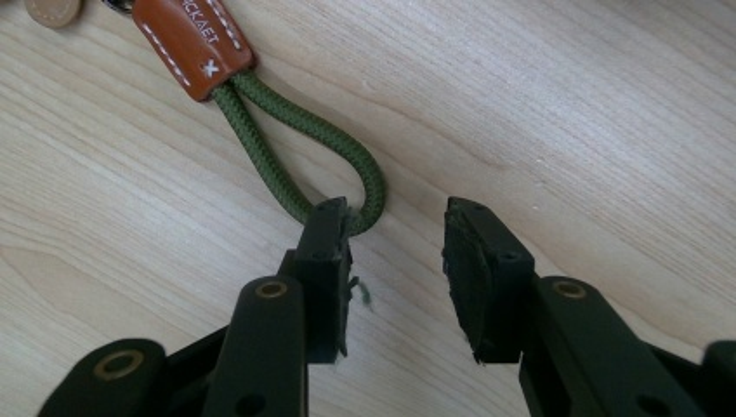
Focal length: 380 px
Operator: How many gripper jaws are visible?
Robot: Two jaws.
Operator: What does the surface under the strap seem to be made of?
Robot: It seems to be made of light-coloured wood or a wood-look material.
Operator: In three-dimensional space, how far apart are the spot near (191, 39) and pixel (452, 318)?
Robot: 12.6 centimetres
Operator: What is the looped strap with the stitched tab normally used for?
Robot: It is normally used for holding or carrying keys or other small items.
